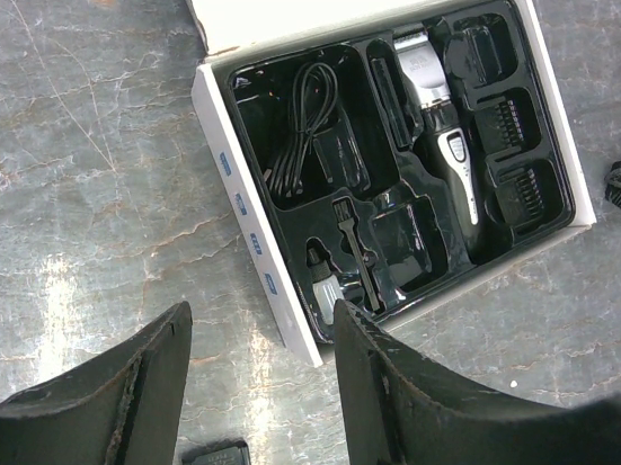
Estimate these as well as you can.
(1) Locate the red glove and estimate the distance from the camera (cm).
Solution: Red glove not found.
